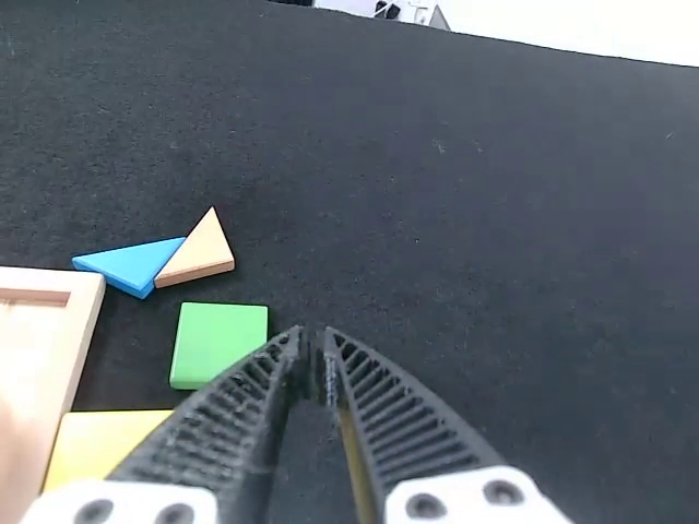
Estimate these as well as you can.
Is pixel (617, 192) nearer to the camera than the large yellow triangle @ (93, 442), or the other way round? large yellow triangle @ (93, 442)
Is pixel (431, 137) nearer to the camera than the green square @ (218, 343), or the other way round? green square @ (218, 343)
Is pixel (476, 396) nearer to the camera than pixel (665, 289), or the other way round? pixel (476, 396)
Is pixel (245, 104) nearer to the camera than the tan triangle @ (199, 255), or the other way round? tan triangle @ (199, 255)
What depth does the camera see pixel (216, 322) at, in m? No need to be exact. Leave out the unit. 0.19
Camera distance of pixel (672, 428), in m? No need to be exact. Leave out the unit. 0.21
I need the actual distance from the tan triangle @ (199, 255) to the large yellow triangle @ (93, 442), not the on-screen one. Give it in m. No need to be exact. Leave out the unit. 0.08
